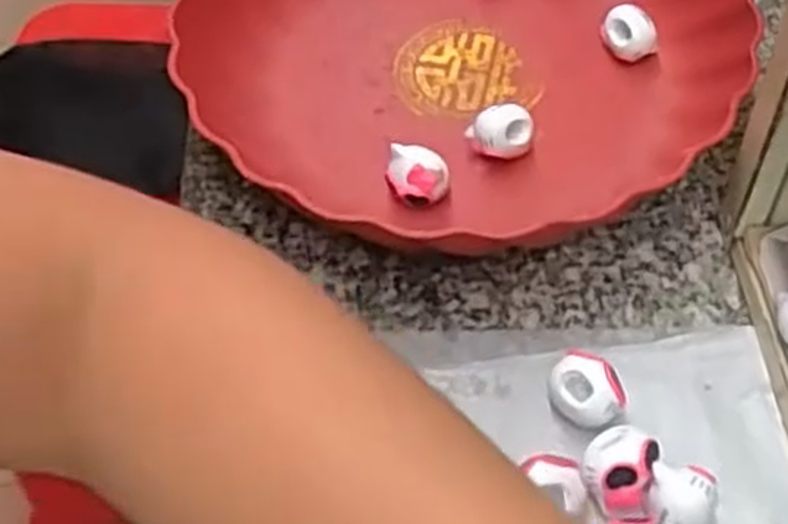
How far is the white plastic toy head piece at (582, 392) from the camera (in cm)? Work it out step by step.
Opposite edges: (587, 352), (587, 432)
True size ≈ 2.8 cm
Size in pixels = 432 - 352 = 80 px
Focal length ≈ 950 px
Depth = focal length * true size / size in pixels = 950 * 2.8 / 80 = 33.2 cm
